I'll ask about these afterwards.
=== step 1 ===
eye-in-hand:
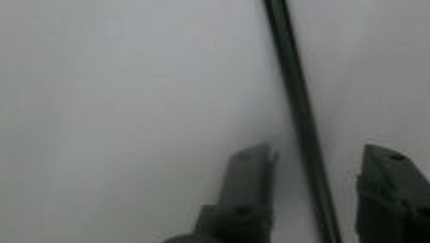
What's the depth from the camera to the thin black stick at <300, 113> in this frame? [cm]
Maybe 11.7 centimeters.
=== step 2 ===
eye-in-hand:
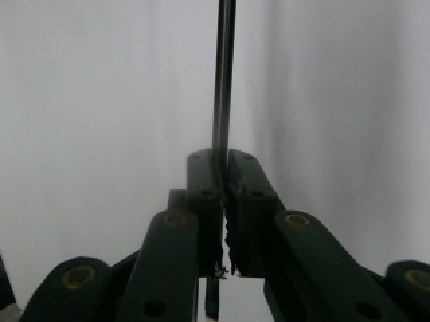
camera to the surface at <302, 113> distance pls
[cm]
18.6 centimeters, roughly.
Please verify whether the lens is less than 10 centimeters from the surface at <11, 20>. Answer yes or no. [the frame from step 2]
No.
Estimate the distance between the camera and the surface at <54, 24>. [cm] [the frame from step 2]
That's 17.8 centimeters.
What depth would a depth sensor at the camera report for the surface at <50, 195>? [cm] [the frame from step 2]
19.8 centimeters, roughly.
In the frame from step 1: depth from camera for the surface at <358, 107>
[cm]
The surface at <358, 107> sits about 12.2 centimeters away.
